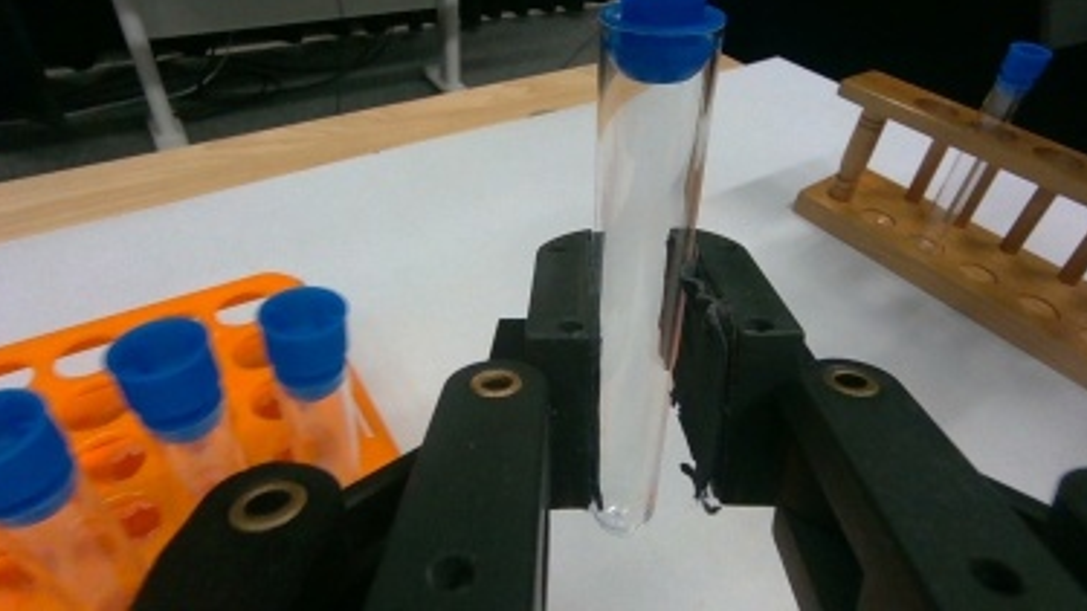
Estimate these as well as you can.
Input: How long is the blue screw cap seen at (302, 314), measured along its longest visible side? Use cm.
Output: 2.2 cm
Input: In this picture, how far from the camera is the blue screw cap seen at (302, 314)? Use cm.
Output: 12.2 cm
